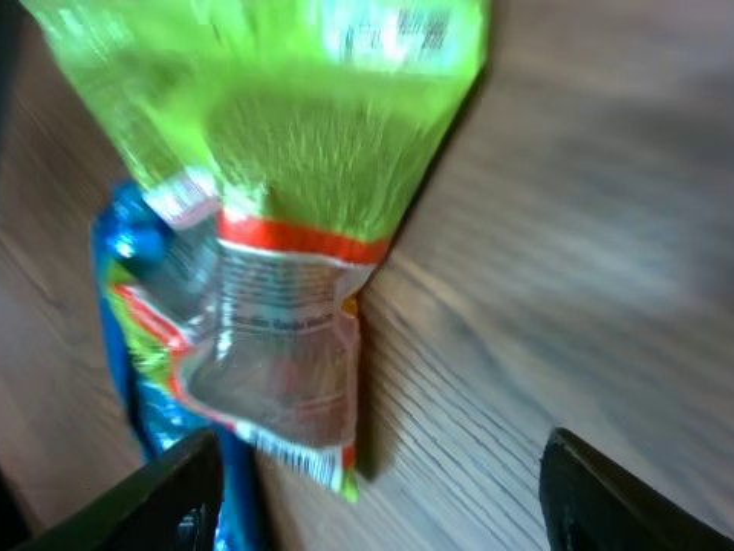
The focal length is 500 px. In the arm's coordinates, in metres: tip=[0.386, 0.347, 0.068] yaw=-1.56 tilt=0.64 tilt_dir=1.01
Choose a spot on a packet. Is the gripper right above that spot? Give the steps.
Packet: at (272, 104)
Spot straight below the gripper: (500, 366)
Offset right in the image ≈ -0.055 m
Offset up in the image ≈ 0.078 m
Image right, in the arm's axes = (cos(yaw), sin(yaw)) = (cos(-1.56), sin(-1.56)) = (0.011, -1.000)
Image up, in the arm's axes = (-sin(yaw), cos(yaw)) = (1.000, 0.011)
Move = offset right × image right + offset up × image up = -0.055 × (0.011, -1.000) + 0.078 × (1.000, 0.011) = (0.077, 0.056) m
Goal = tip + move = (0.386, 0.347) + (0.077, 0.056) = (0.463, 0.403) m
Distance to move = √(0.077² + 0.056²) = 0.095 m
Lined up (within 0.02 m)? 0.095 ≥ 0.02, so no
